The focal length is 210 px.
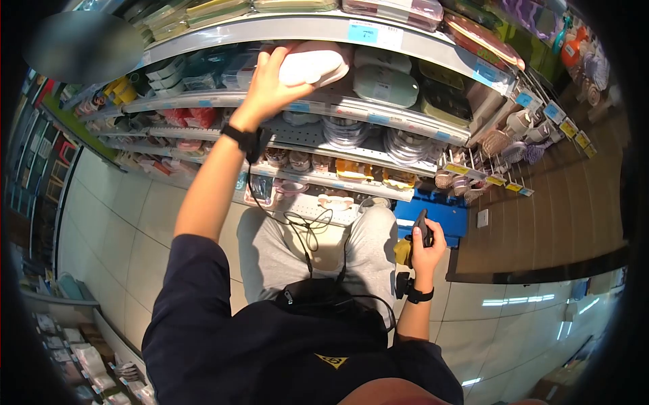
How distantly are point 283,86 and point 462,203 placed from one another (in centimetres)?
120.2

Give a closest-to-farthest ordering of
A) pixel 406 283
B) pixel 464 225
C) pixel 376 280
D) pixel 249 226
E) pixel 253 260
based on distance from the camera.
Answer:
pixel 406 283 < pixel 376 280 < pixel 253 260 < pixel 249 226 < pixel 464 225

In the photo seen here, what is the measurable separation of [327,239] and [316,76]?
4.899 feet

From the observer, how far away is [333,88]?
0.424 m

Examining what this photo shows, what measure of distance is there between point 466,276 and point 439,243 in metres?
0.881

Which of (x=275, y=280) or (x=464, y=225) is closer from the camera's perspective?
(x=275, y=280)

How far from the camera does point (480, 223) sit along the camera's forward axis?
0.870m

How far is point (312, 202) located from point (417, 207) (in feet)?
1.930

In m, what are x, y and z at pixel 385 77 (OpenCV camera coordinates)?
(0.136, -0.243, 0.368)

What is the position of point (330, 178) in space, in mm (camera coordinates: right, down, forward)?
(38, -57, 786)

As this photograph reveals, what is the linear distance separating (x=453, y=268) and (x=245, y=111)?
4.352 ft

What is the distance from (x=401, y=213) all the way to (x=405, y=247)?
2.271ft

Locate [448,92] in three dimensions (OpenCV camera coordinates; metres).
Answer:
(0.314, -0.247, 0.392)

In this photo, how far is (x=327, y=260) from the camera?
1158 millimetres

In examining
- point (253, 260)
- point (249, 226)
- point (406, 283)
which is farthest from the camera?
point (249, 226)

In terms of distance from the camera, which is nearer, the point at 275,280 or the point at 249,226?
the point at 275,280

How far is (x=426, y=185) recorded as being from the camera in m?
1.053

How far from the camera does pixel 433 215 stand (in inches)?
41.99

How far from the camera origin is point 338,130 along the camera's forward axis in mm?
576

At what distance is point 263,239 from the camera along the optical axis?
588 mm

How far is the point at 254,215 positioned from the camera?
643mm

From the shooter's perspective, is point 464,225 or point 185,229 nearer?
point 185,229

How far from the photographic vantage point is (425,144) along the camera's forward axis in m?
0.528
